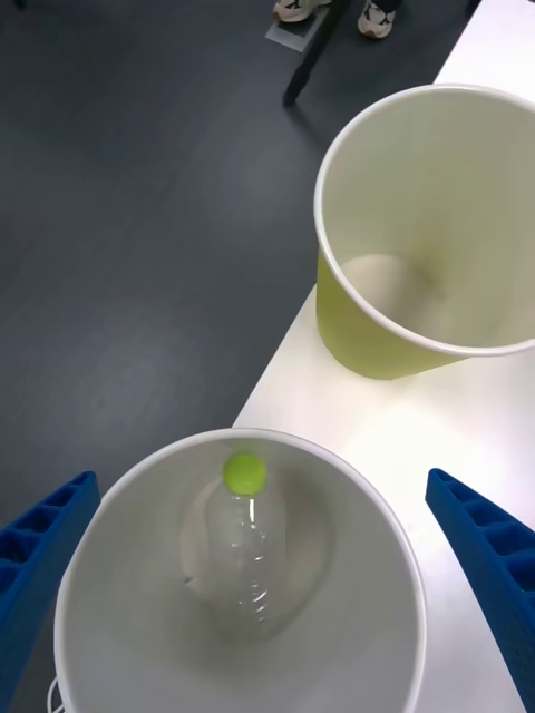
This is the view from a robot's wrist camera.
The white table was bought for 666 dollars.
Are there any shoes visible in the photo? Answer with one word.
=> Yes
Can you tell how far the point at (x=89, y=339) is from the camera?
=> approx. 1.2 m
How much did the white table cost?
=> The white table cost 666 dollars.
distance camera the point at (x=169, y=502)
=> approx. 0.4 m
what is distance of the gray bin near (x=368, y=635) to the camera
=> approx. 0.3 m
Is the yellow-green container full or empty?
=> It looks empty.
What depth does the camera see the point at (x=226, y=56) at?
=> approx. 1.5 m
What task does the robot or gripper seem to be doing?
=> It seems to be sorting trash or recyclables into bins.
